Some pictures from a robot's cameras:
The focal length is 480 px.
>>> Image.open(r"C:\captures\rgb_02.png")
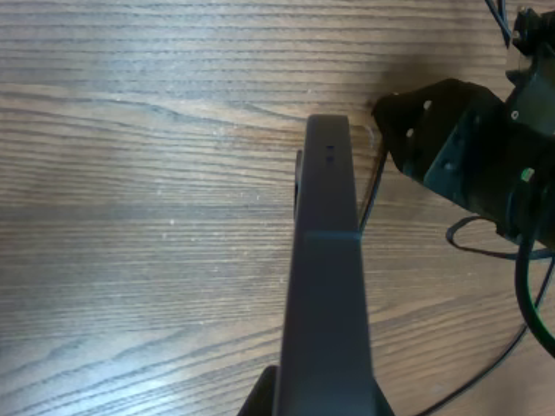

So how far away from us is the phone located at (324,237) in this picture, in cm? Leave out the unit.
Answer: 8.1
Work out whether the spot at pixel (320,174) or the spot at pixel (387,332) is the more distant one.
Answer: spot at pixel (387,332)
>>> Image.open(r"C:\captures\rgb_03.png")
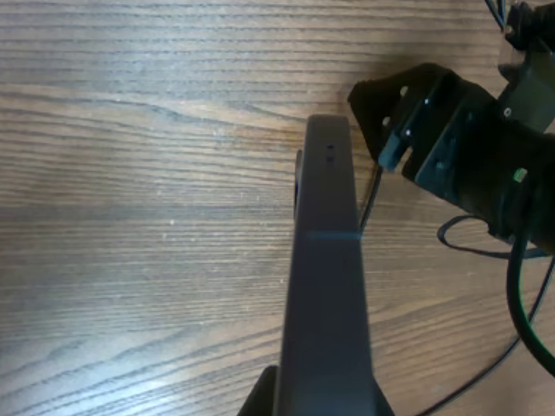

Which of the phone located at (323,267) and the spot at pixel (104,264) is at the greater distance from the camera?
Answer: spot at pixel (104,264)
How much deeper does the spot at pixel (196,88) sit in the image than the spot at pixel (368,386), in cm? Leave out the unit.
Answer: 26.7
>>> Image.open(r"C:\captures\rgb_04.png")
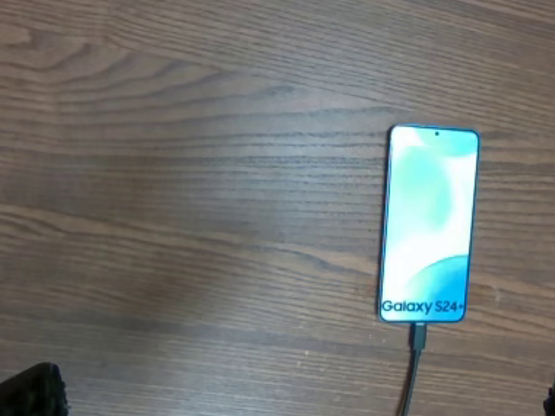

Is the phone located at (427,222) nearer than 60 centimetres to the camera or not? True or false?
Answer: true
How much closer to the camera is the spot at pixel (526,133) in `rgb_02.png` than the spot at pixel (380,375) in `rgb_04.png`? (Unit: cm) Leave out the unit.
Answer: 11.7
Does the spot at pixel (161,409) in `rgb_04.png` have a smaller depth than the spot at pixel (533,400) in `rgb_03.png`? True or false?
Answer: true
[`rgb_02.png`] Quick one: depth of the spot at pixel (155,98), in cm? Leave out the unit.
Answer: 31.7
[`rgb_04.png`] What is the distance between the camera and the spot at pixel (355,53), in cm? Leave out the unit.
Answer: 36.6
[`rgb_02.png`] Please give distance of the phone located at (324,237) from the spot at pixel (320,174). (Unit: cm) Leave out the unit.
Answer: 2.0
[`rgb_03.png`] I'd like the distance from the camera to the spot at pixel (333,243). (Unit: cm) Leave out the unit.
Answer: 8.2
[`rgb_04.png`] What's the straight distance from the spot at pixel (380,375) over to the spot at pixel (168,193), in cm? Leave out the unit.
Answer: 22.5
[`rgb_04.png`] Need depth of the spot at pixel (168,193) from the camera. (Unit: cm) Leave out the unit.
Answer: 35.4
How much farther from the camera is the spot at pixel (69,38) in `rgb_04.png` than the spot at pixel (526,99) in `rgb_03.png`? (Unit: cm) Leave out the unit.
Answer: 5.9
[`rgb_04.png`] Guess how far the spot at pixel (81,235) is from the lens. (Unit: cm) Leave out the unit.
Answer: 34.8
